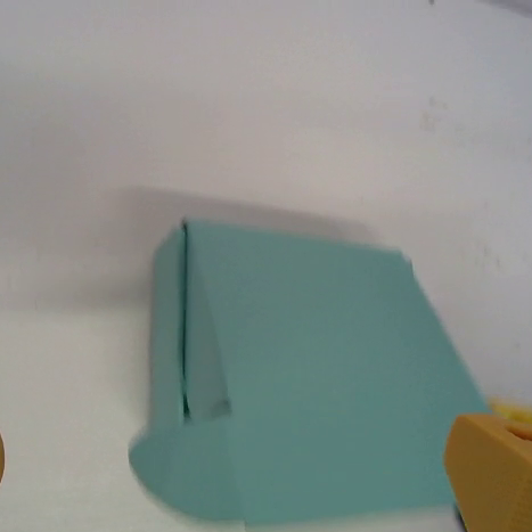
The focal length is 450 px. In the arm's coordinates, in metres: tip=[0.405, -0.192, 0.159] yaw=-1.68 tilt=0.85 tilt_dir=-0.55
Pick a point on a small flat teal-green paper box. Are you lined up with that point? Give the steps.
Small flat teal-green paper box: at (310, 376)
Where the gripper would land, going straight down: (95, 418)
Offset right in the image ≈ 0.074 m
Offset up in the image ≈ 0.019 m
Image right, in the arm's axes = (cos(yaw), sin(yaw)) = (cos(-1.68), sin(-1.68)) = (-0.109, -0.994)
Image up, in the arm's axes = (-sin(yaw), cos(yaw)) = (0.994, -0.109)
Move = offset right × image right + offset up × image up = 0.074 × (-0.109, -0.994) + 0.019 × (0.994, -0.109) = (0.011, -0.076) m
New position = tip + move = (0.405, -0.192) + (0.011, -0.076) = (0.416, -0.268) m
Length of the move = √(0.011² + (-0.076)²) = 0.077 m
Lined up (within 0.02 m)? 0.077 ≥ 0.02, so no
